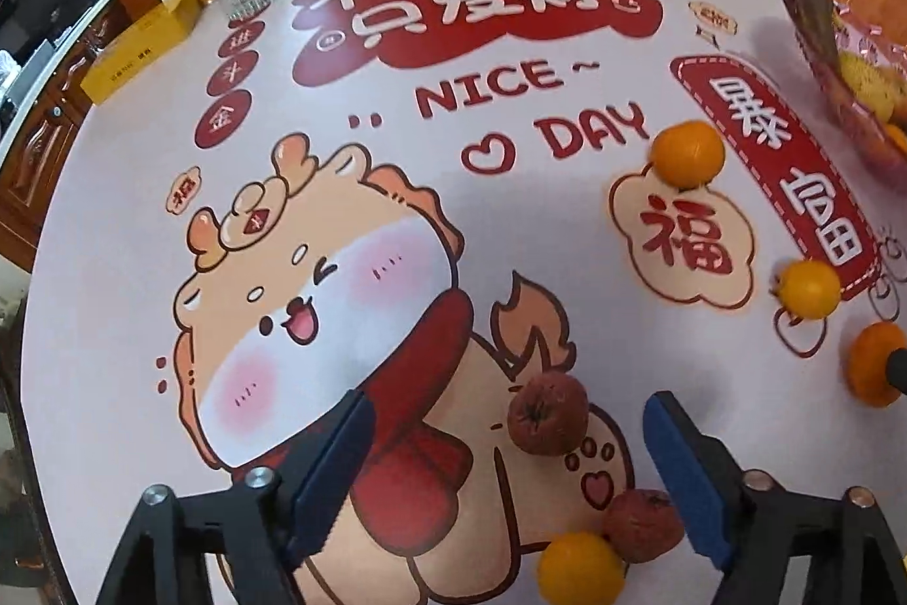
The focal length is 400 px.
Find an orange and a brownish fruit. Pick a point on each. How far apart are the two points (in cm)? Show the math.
Orange: pixel (686, 152), depth ≈ 17.6 cm
Brownish fruit: pixel (547, 415), depth ≈ 13.7 cm
Gap across the image ≈ 13.4 cm
Depth gap = 17.6 - 13.7 = 3.9 cm
Distance = sqrt(gap across the image^2 + depth gap^2) = sqrt(13.4^2 + 3.9^2) = 14.0 cm
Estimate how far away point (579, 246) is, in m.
0.189
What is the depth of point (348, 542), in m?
0.140
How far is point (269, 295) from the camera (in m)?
0.181
